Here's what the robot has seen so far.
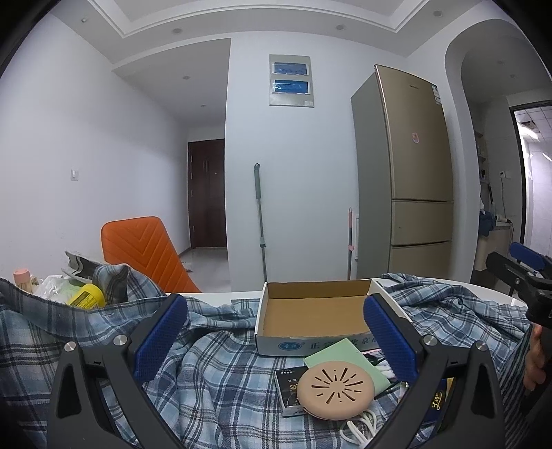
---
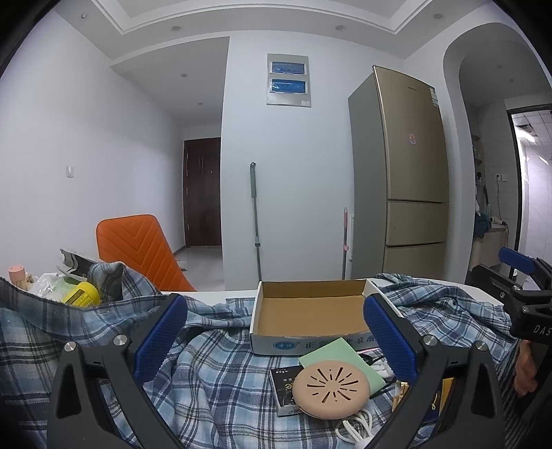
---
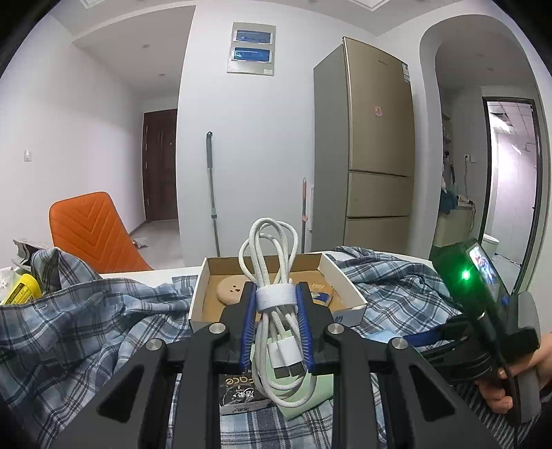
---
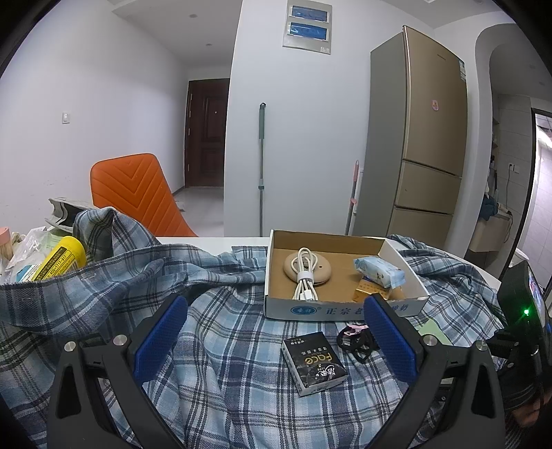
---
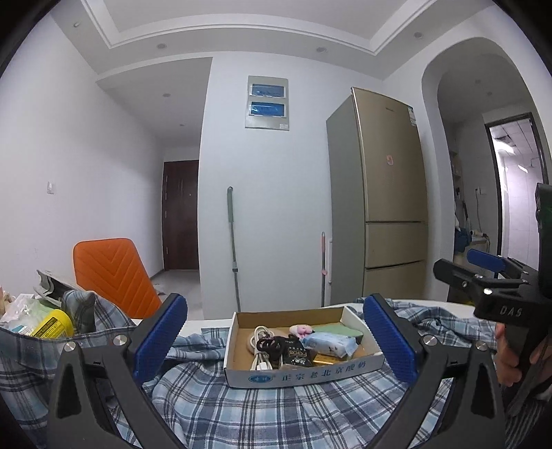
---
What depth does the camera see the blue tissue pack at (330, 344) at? Close to 27.9 centimeters.
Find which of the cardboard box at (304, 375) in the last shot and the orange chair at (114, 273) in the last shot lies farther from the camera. The farther one is the orange chair.
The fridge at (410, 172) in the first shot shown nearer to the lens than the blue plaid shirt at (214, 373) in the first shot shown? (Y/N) N
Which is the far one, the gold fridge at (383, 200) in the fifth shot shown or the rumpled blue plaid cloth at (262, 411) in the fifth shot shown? The gold fridge.
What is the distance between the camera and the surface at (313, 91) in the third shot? Somewhere near 128.8 centimeters.
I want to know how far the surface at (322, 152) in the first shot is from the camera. I'd estimate 140.5 centimeters.
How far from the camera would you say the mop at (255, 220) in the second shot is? It's about 144.6 centimeters away.
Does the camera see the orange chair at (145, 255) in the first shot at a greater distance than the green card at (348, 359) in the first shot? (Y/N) Y
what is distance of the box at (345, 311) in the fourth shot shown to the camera Around 24.4 centimeters.
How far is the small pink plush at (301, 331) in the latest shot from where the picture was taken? Maybe 36.3 centimeters.
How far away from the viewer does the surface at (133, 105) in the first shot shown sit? Estimated at 174.4 centimeters.
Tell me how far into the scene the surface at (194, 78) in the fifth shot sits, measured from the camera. The surface at (194, 78) in the fifth shot sits about 161.8 centimeters away.
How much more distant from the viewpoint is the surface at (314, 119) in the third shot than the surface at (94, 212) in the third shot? I'd say 73.0 centimeters.
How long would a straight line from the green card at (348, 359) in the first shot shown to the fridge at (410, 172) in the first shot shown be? About 108.6 centimeters apart.
